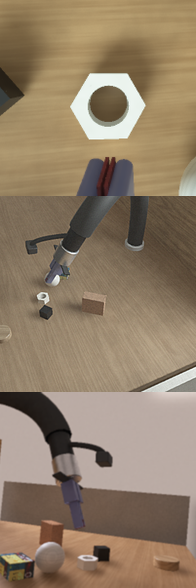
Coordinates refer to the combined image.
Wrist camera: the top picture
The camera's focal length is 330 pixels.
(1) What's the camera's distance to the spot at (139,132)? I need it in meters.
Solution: Around 0.222 meters.
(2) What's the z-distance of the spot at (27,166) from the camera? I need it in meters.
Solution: Roughly 0.226 meters from the viewpoint.
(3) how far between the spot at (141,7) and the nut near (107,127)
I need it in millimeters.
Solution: ~82 millimeters
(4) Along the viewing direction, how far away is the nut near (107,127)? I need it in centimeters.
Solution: I'd estimate 20.2 centimeters.
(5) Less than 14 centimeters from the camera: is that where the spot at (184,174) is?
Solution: no
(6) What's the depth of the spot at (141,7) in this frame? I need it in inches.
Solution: Estimated at 8.5 inches.
